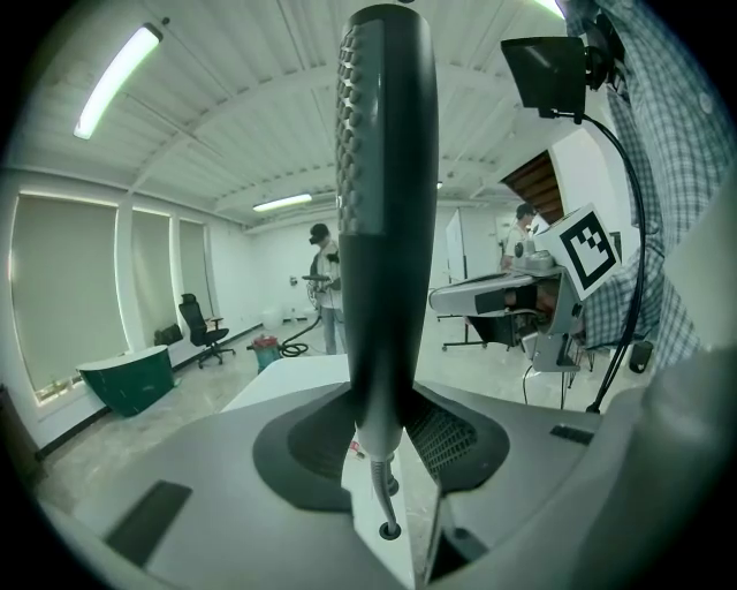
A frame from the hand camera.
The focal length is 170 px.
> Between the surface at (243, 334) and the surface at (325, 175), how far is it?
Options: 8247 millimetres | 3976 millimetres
3976 millimetres
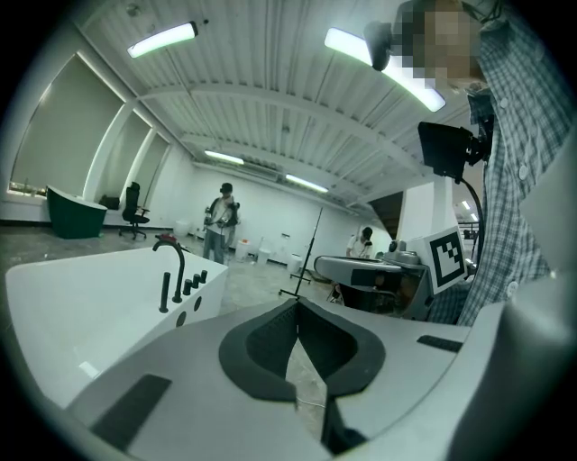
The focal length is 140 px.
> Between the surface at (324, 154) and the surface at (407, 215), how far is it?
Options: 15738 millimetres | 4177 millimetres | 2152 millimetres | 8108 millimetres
2152 millimetres
